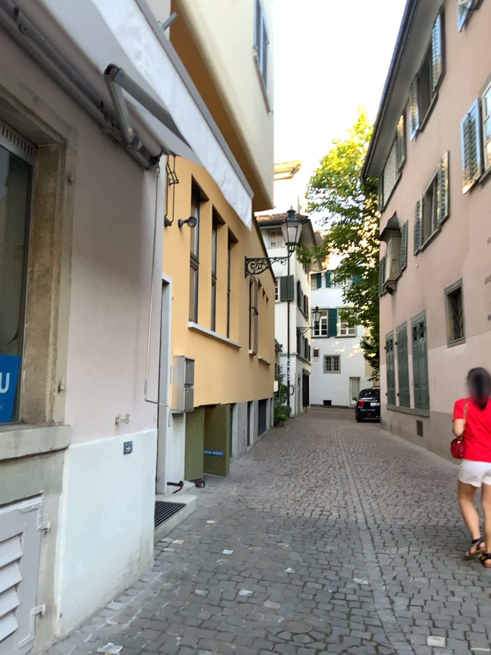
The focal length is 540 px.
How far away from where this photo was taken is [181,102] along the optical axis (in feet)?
7.46

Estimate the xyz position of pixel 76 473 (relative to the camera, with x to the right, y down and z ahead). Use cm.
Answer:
(-92, 83, 296)

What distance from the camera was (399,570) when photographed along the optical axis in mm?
4160

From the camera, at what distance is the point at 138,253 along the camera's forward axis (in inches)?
153

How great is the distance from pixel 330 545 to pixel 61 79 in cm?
410

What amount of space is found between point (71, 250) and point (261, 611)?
2.43 metres

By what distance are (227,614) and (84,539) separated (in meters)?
0.98

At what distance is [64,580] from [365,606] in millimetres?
1907

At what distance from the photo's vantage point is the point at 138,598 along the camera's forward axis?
334 centimetres

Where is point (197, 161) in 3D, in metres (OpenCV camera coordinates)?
(-0.22, -0.74, 2.54)

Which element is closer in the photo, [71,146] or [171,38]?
[171,38]

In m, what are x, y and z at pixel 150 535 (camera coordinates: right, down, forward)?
(-0.71, 1.63, 4.12)

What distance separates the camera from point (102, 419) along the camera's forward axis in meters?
3.31

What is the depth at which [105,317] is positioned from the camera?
11.0 ft

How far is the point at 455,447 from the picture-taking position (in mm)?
4254

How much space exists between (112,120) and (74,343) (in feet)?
4.55

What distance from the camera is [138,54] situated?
174 cm

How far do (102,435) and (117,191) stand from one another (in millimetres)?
1577

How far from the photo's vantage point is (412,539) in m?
4.92
